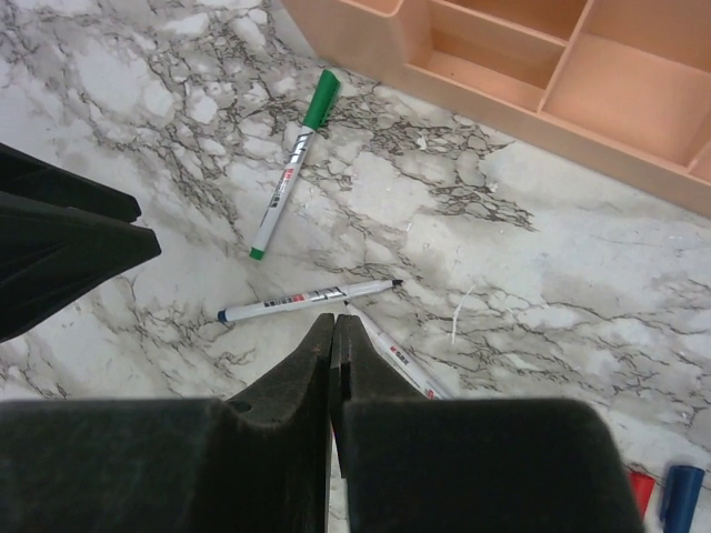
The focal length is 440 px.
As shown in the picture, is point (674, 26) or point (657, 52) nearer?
point (674, 26)

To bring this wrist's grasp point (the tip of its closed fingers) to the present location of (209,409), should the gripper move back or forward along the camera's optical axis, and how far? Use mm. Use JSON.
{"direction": "back", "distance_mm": 115}

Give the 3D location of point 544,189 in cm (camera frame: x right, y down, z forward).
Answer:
(11.7, -4.9, 27.2)

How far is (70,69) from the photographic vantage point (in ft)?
1.22

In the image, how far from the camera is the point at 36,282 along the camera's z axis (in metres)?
0.18

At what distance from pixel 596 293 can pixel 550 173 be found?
0.257ft

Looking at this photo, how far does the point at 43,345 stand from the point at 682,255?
471 millimetres

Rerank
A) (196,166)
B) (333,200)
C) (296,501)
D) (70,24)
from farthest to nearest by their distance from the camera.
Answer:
(70,24) > (196,166) > (333,200) > (296,501)

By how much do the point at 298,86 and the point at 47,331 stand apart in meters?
0.29

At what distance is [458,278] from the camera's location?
0.925 feet

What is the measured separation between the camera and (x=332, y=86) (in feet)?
0.99

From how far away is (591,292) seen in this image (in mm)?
262

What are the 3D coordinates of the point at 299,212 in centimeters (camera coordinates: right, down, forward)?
(-4.1, -4.0, 31.2)

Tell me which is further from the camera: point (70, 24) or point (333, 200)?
point (70, 24)

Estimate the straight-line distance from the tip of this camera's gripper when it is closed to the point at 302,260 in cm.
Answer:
16.5

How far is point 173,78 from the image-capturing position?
1.130 feet

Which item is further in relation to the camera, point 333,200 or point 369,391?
point 333,200

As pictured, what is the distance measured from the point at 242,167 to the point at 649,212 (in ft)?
0.89

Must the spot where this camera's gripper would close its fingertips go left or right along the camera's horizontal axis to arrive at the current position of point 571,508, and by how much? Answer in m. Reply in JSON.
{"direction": "right", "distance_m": 0.022}

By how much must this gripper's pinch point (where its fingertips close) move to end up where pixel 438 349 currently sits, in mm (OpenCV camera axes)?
(59, 34, 134)

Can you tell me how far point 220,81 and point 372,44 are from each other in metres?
0.14

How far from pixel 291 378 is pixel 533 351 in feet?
0.71

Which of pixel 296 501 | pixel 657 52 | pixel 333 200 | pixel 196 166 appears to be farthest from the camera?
pixel 196 166

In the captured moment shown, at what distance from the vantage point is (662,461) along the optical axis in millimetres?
245

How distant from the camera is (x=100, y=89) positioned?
14.26 inches

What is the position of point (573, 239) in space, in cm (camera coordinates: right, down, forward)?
(13.2, -1.8, 26.6)

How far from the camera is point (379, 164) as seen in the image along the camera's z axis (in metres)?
0.30
